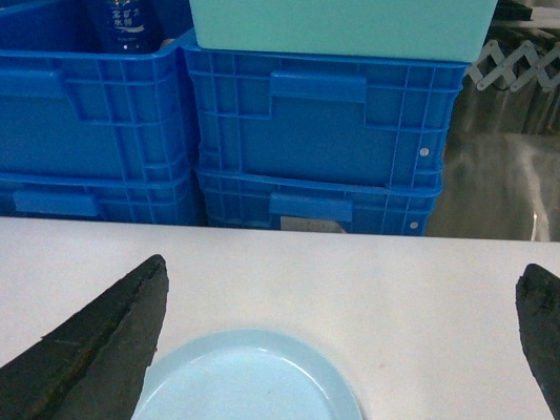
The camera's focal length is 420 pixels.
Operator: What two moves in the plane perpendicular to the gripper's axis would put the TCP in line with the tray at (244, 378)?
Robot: 0.06 meters to the left; 0.25 meters down
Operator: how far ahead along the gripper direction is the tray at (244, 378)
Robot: 0.14 meters
